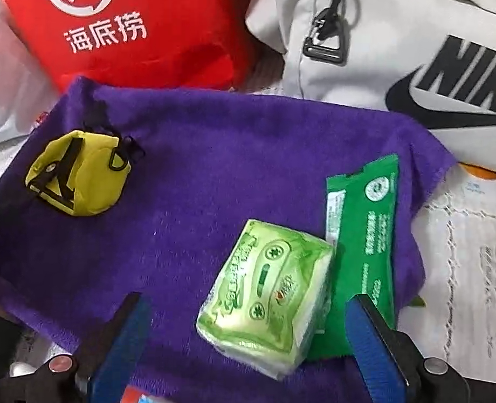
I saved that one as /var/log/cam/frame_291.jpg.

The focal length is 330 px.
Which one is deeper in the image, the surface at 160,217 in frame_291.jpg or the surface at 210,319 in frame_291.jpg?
The surface at 160,217 in frame_291.jpg
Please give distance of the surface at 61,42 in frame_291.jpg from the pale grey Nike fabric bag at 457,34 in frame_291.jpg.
34.4 cm
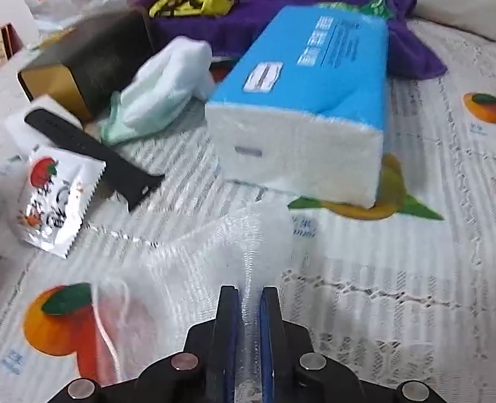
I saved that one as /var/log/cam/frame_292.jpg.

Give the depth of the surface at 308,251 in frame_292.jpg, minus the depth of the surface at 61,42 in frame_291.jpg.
-11.1 cm
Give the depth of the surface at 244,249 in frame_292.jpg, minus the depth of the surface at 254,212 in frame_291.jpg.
-8.3 cm
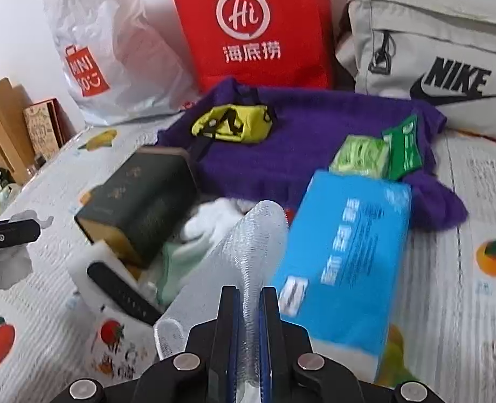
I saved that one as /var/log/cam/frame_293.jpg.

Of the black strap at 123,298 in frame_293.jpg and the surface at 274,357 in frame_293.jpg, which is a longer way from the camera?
The black strap at 123,298 in frame_293.jpg
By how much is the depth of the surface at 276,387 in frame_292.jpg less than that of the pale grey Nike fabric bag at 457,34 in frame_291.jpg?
9.0 cm
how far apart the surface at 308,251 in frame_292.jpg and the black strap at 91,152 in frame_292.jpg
15.0 cm
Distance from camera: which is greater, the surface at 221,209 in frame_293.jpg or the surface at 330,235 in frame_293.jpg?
The surface at 221,209 in frame_293.jpg
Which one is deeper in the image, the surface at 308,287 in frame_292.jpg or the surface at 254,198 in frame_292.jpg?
The surface at 254,198 in frame_292.jpg
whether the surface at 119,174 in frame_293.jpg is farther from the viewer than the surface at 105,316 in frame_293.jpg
Yes
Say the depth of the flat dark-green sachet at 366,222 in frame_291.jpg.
18.6 cm
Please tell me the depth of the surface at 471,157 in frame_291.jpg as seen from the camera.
20.6 cm
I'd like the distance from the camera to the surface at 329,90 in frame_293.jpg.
45.7 cm
